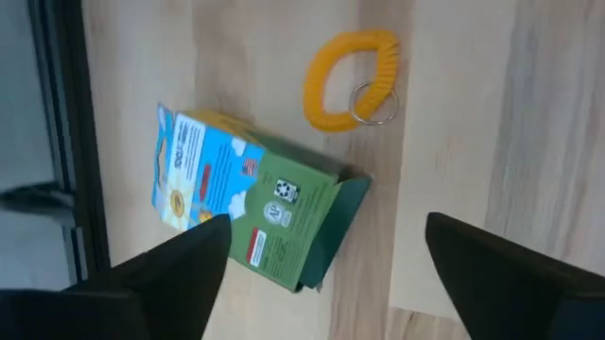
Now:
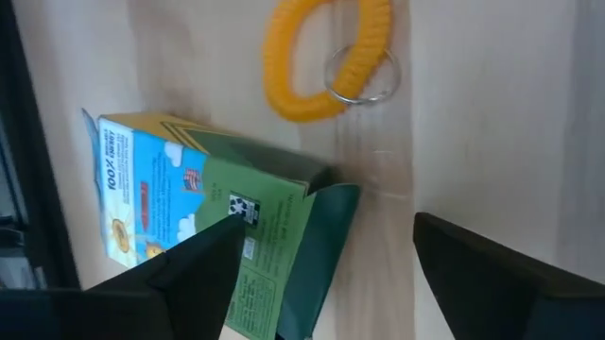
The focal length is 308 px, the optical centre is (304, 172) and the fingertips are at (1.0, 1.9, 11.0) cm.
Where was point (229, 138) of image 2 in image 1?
[276, 139]
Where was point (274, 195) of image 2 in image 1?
[312, 182]
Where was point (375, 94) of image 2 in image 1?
[381, 120]
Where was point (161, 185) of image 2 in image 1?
[222, 168]
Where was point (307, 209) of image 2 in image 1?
[334, 193]
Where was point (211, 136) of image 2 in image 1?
[265, 136]
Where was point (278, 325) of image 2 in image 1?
[301, 275]
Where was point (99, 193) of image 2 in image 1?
[159, 168]
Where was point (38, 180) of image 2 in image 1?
[85, 153]
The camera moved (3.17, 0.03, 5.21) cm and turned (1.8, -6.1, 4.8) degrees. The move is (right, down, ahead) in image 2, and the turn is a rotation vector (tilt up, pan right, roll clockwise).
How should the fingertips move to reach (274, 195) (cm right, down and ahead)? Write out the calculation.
Same point in image 1: (312, 182)
Lens distortion: small
Without the rotation = (312, 182) rotated by (-1.8, 6.1, -4.8) degrees = (346, 190)
Parallax in x = 346 - 274 = 72 px
Pixels from centre = 346 - 304 = 42 px
Depth = (focal length × move right - pixels from centre × move ahead) / parallax = (308 × 3.17 - 42 × 5.21) / 72 = (976.36 - 218.82) / 72 = 757.54 / 72 = 10.5 cm
Right of the camera = (x - centre x) × depth / focal length = (274 - 304) × 10.5 / 308 = -1.0 cm
Down from the camera = (y - centre y) × depth / focal length = (195 - 172) × 10.5 / 308 = 0.8 cm
Offset = (right, down, depth) - fingertips = (-1.0, 0.8, 10.5) - (1.0, 1.9, 11.0) = (-2.0, -1.1, -0.5) cm
If I closed now, would that point be between the fingertips? maybe
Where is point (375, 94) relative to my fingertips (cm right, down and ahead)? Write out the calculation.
Same point in image 1: (381, 120)
Lens distortion: small
Without the rotation = (381, 120) rotated by (-1.8, 6.1, -4.8) degrees = (412, 121)
Parallax in x = 412 - 375 = 37 px
Pixels from centre = 412 - 304 = 108 px
Depth = (focal length × move right - pixels from centre × move ahead) / parallax = (308 × 3.17 - 108 × 5.21) / 37 = (976.36 - 562.68) / 37 = 413.68 / 37 = 11.2 cm
Right of the camera = (x - centre x) × depth / focal length = (375 - 304) × 11.2 / 308 = 2.6 cm
Down from the camera = (y - centre y) × depth / focal length = (94 - 172) × 11.2 / 308 = -2.8 cm
Offset = (right, down, depth) - fingertips = (2.6, -2.8, 11.2) - (1.0, 1.9, 11.0) = (1.6, -4.7, 0.2) cm
If I closed now, would that point be between the fingertips? no
